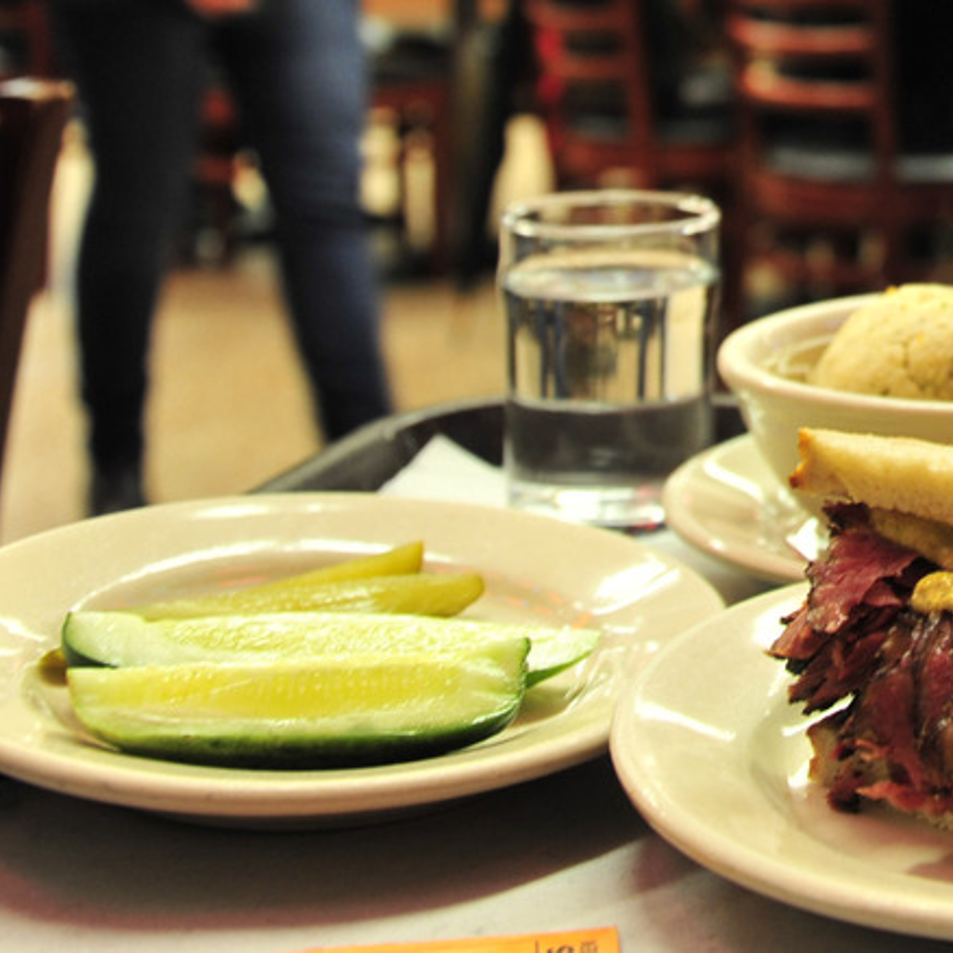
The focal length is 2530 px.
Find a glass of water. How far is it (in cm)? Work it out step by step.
Position in the image: (608, 351)
Edge pixels: (590, 521), (621, 190)
Apparent span = sqrt((621 - 590)^2 + (521 - 190)^2) = 332 px
Real span: about 10.1 cm
Distance = focal length * real span / apparent span = 2530 * 10.1 / 332 = 77.0 cm
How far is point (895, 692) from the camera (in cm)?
53.3
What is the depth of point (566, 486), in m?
0.763
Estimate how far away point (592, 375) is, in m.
0.764
